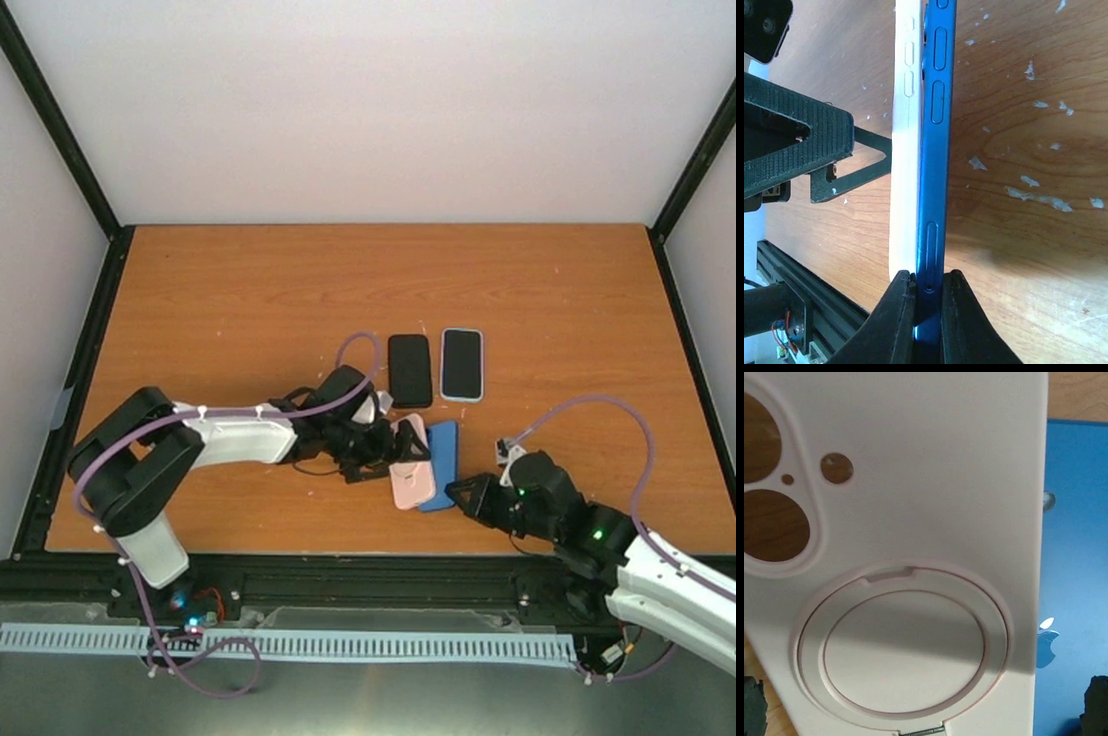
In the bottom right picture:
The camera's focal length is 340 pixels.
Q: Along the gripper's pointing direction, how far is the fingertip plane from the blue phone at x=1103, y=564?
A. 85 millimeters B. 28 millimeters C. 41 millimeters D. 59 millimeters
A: B. 28 millimeters
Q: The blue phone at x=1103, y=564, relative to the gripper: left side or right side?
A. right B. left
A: A. right
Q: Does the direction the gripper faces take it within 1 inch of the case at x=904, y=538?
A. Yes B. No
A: B. No
